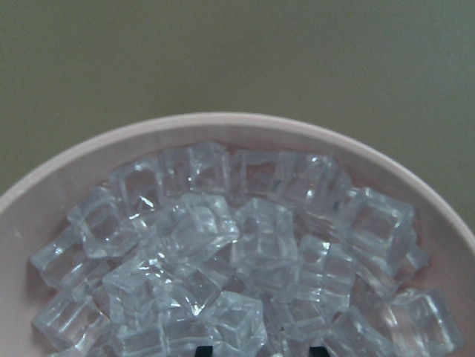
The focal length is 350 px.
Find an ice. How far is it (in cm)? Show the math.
Position in the image: (109, 237)
Edge pixels: (84, 200), (120, 255)
Apparent size = sqrt((120 - 84)^2 + (255 - 200)^2) = 66 px
Real size: about 2.8 cm
Distance = focal length * real size / apparent size = 350 * 2.8 / 66 = 14.8 cm
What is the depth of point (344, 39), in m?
0.190
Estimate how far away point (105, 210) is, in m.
0.145
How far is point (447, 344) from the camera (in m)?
0.136
